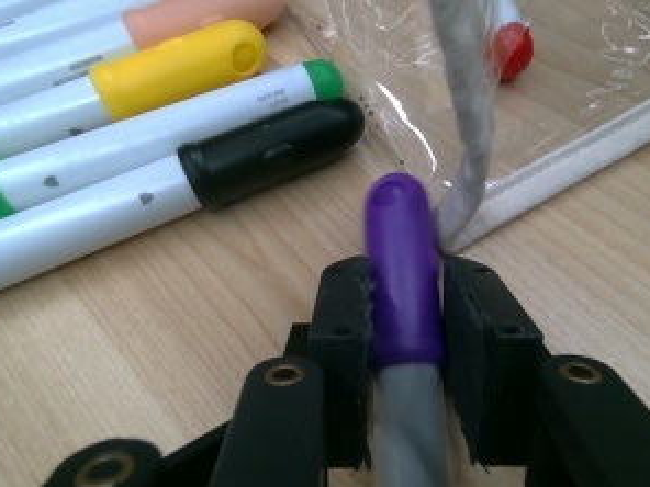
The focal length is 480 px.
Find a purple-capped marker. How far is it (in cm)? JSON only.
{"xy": [396, 209], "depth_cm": 9.6}
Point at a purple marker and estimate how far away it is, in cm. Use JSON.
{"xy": [407, 352], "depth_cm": 8.4}
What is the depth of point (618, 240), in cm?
12.3
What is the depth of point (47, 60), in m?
0.130
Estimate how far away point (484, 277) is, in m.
0.085
